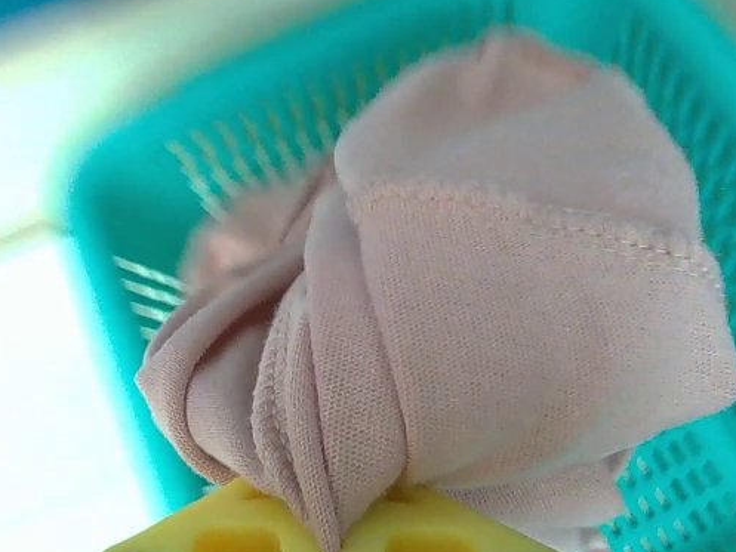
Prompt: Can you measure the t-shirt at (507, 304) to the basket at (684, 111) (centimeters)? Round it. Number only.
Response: 21

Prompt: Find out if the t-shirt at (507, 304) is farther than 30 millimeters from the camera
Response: Yep.

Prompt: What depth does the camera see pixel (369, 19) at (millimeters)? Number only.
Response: 244

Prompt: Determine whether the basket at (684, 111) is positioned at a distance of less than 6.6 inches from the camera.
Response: Nope.

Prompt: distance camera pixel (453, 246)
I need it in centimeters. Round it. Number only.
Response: 8

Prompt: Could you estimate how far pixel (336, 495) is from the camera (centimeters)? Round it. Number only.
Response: 7

